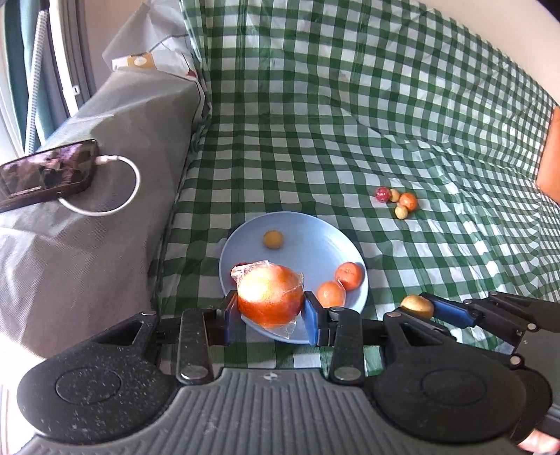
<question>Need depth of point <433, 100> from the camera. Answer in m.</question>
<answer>0.578 meters</answer>
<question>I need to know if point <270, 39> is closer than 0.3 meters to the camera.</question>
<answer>No</answer>
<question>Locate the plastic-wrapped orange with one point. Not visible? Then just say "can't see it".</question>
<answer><270, 298></answer>
